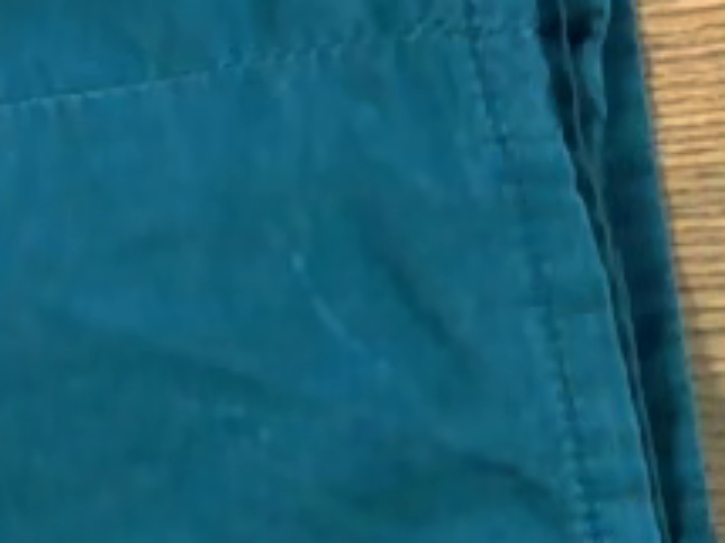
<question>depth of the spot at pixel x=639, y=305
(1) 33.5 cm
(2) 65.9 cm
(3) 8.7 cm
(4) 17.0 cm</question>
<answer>4</answer>
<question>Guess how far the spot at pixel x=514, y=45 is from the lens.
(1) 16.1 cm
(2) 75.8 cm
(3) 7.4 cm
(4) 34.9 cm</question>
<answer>1</answer>
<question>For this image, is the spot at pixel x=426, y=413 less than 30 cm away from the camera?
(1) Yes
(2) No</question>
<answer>1</answer>
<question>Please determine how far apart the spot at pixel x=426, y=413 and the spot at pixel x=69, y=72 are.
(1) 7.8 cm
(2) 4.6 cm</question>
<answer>1</answer>
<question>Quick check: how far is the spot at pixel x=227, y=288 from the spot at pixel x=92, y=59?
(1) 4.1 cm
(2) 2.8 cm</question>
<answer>1</answer>
